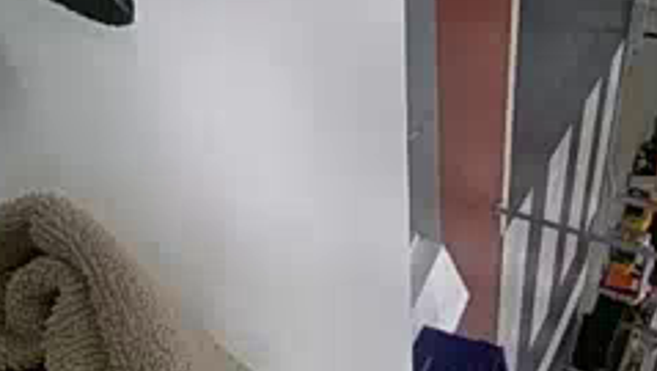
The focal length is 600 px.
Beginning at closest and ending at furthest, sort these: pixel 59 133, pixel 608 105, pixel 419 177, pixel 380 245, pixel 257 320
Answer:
pixel 59 133
pixel 257 320
pixel 380 245
pixel 419 177
pixel 608 105

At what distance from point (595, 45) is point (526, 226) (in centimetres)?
167.4

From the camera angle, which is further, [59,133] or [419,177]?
[419,177]

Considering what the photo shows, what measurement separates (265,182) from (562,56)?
13.335ft

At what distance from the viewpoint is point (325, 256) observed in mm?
401

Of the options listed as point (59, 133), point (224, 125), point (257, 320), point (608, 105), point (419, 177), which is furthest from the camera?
point (608, 105)

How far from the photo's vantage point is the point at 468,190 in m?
3.058

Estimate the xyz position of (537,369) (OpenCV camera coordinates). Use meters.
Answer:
(2.166, 1.905, 6.039)

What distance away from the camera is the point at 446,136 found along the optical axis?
2.645m

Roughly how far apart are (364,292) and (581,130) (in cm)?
505.2

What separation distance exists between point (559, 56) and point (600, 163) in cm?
265.5

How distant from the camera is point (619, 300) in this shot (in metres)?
8.263

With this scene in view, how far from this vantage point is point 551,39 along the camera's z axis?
3.647 meters

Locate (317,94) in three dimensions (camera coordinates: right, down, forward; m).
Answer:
(-0.006, -0.052, 0.344)

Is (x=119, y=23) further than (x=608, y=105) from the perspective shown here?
No

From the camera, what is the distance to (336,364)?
0.457 m

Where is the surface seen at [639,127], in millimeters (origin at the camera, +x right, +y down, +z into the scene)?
(4198, -779, 7725)

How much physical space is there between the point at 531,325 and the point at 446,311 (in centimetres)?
309.0

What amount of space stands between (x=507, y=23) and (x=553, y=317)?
4157 millimetres

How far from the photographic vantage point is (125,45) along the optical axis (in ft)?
0.771

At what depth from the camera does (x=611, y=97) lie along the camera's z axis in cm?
581.5

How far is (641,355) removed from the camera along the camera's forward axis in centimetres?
813.2

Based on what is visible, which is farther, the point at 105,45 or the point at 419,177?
the point at 419,177
